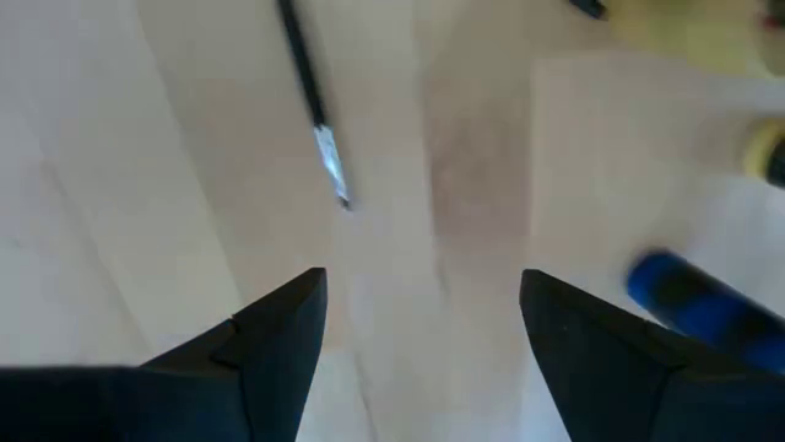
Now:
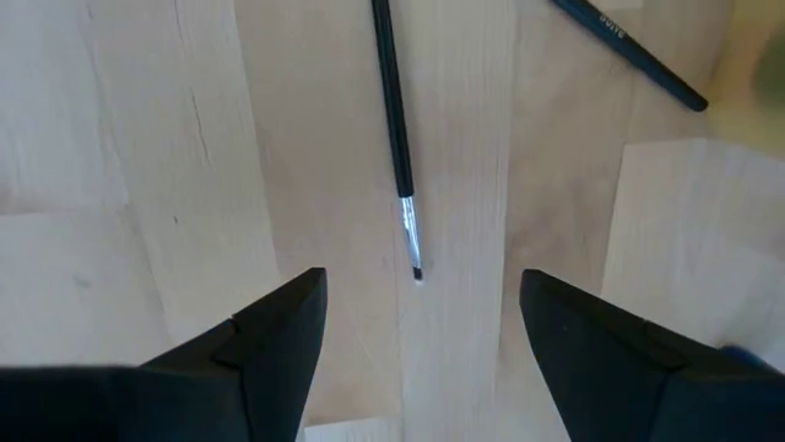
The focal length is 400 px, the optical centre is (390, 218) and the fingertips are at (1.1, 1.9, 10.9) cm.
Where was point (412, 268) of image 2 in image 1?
[339, 197]
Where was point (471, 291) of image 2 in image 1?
[401, 217]
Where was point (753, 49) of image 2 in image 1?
out of view
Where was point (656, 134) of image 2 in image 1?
[563, 46]
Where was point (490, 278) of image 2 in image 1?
[417, 202]
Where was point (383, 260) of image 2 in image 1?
[308, 186]
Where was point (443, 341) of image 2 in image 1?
[381, 267]
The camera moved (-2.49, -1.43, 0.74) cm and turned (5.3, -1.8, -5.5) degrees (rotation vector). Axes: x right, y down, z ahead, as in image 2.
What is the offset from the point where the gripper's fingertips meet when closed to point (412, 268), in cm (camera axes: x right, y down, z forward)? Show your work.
Match in image 1: (339, 197)
Lens distortion: small
With the camera's turn undone = (339, 197) rotated by (-5.3, 1.8, 5.5) degrees = (352, 230)
Parallax in x = 352 - 412 = -60 px
Pixels from centre = 352 - 390 = -38 px
Depth = (focal length · move right - pixels from centre · move ahead) / parallax = (400 · (-2.49) - (-38) · 0.74) / (-60) = (-996 - (-28.12)) / (-60) = -967.88 / (-60) = 16.1 cm
Right of the camera = (x - centre x) · depth / focal length = (412 - 390) · 16.1 / 400 = 0.9 cm
Down from the camera = (y - centre y) · depth / focal length = (268 - 218) · 16.1 / 400 = 2.0 cm
From the fingertips = (right, down, depth) - fingertips = (0.9, 2.0, 16.1) - (1.1, 1.9, 10.9) = (-0.2, 0.1, 5.2) cm
Would closing now pinch that exact spot? no
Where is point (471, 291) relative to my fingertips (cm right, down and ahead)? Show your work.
Match in image 1: (401, 217)
Lens distortion: small
With the camera's turn undone = (401, 217) rotated by (-5.3, 1.8, 5.5) degrees = (412, 256)
Parallax in x = 412 - 471 = -59 px
Pixels from centre = 412 - 390 = 22 px
Depth = (focal length · move right - pixels from centre · move ahead) / parallax = (400 · (-2.49) - 22 · 0.74) / (-59) = (-996 - 16.28) / (-59) = -1012.28 / (-59) = 17.2 cm
Right of the camera = (x - centre x) · depth / focal length = (471 - 390) · 17.2 / 400 = 3.5 cm
Down from the camera = (y - centre y) · depth / focal length = (291 - 218) · 17.2 / 400 = 3.1 cm
From the fingertips = (right, down, depth) - fingertips = (3.5, 3.1, 17.2) - (1.1, 1.9, 10.9) = (2.4, 1.2, 6.3) cm
Would closing now pinch that exact spot? no
